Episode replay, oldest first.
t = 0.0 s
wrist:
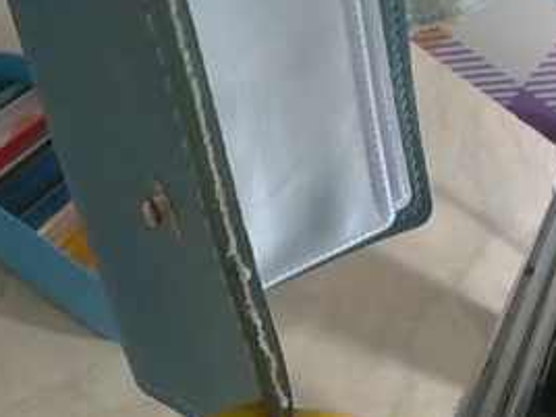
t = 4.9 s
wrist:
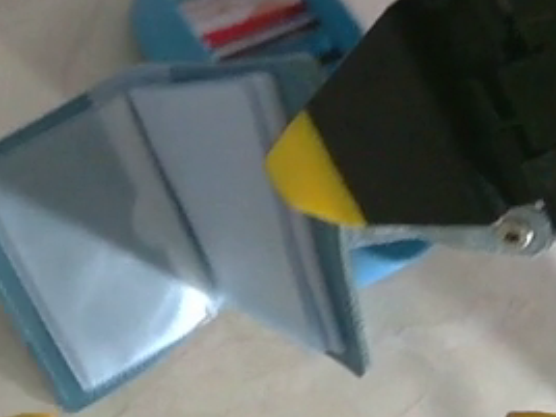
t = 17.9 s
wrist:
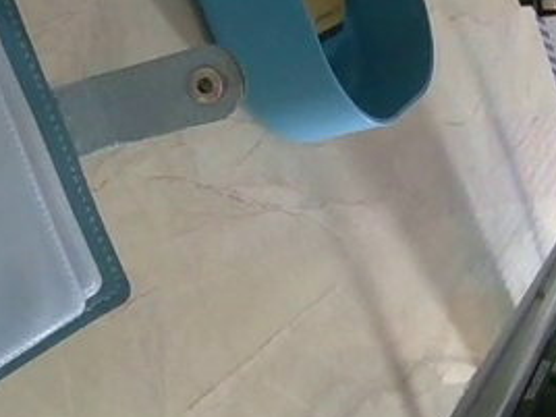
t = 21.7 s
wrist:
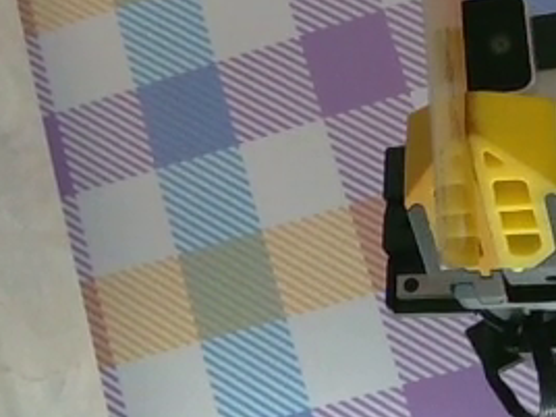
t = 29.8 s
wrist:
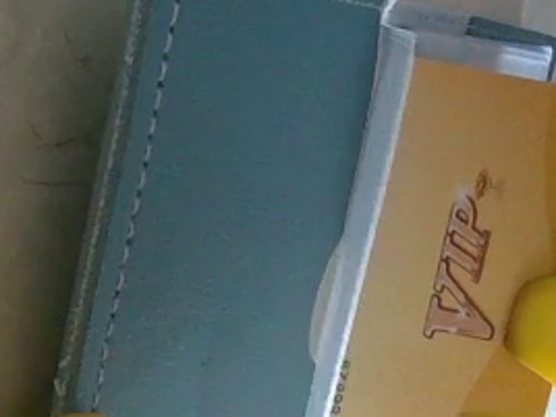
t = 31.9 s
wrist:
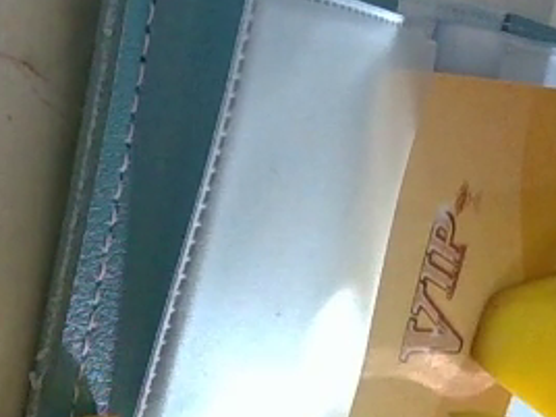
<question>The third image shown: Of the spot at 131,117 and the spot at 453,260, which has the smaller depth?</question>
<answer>The spot at 131,117.</answer>
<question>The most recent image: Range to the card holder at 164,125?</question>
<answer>8.3 cm.</answer>
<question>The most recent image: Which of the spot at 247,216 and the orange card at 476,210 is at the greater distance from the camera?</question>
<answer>The orange card at 476,210.</answer>
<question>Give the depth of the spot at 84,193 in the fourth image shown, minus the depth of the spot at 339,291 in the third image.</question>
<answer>49.9 cm.</answer>
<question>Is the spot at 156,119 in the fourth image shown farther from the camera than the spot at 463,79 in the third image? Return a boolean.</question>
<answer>True</answer>
